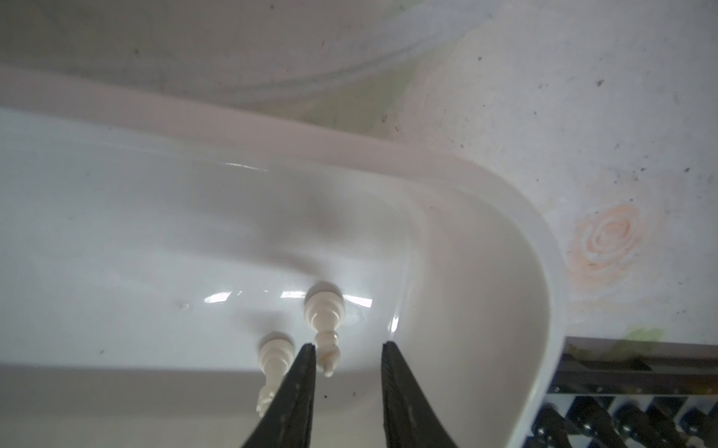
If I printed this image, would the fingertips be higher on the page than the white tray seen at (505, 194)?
No
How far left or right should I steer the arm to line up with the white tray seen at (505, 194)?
Right 1.3 in
